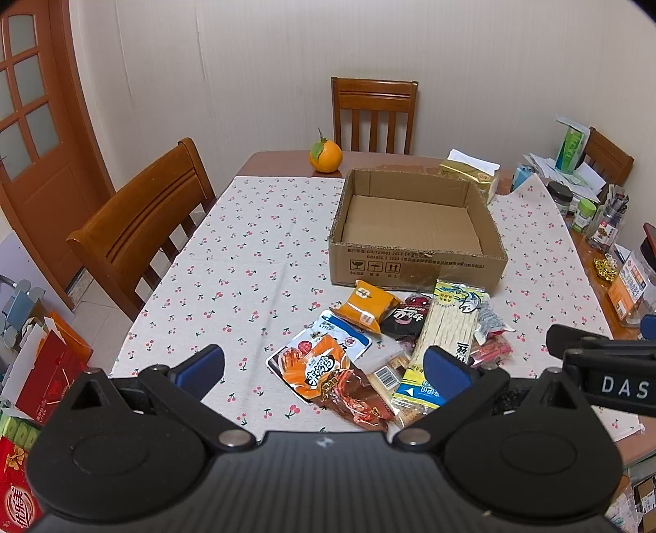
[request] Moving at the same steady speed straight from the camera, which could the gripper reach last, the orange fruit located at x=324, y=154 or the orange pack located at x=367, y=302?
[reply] The orange fruit.
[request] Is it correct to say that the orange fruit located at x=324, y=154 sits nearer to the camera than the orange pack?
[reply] No.
